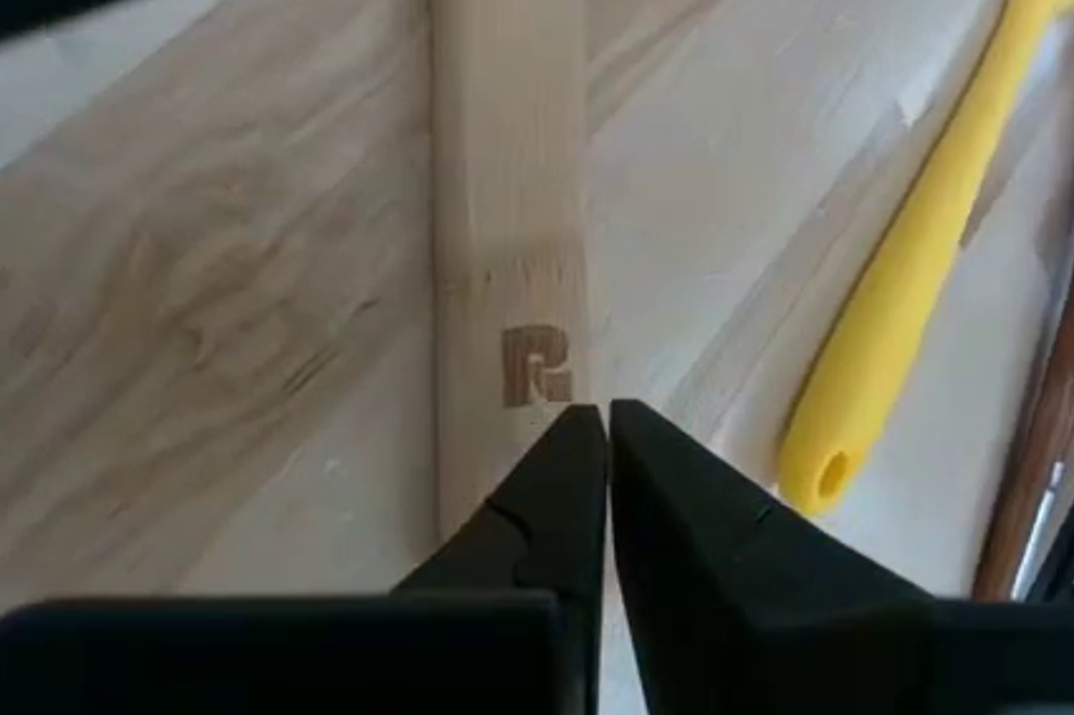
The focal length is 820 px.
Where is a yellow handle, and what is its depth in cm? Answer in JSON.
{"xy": [870, 352], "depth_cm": 15.8}
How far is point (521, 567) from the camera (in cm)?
6.4
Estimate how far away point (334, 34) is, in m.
0.104
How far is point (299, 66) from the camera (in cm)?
10.2
